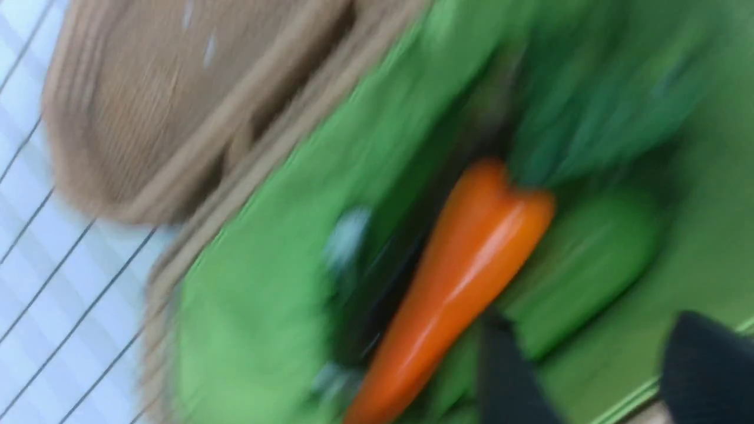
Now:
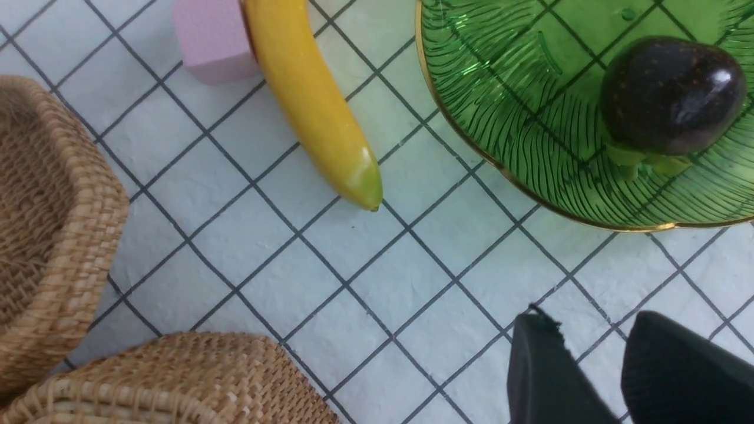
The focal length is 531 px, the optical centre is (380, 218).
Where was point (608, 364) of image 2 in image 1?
out of view
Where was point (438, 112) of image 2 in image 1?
out of view
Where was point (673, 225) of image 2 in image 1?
out of view
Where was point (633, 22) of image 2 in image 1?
out of view
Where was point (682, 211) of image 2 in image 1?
out of view
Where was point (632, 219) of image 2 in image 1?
out of view
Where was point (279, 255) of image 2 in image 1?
out of view
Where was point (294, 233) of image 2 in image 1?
out of view
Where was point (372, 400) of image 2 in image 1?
out of view
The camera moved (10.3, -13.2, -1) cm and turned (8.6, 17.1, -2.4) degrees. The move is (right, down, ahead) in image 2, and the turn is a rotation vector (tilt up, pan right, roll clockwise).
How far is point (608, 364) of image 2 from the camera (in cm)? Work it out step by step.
Same point in image 1: out of view, so can't triangulate
Estimated depth ≈ 30.1 cm
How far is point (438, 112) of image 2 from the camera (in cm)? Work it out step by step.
Same point in image 1: out of view, so can't triangulate
Estimated depth ≈ 31.1 cm
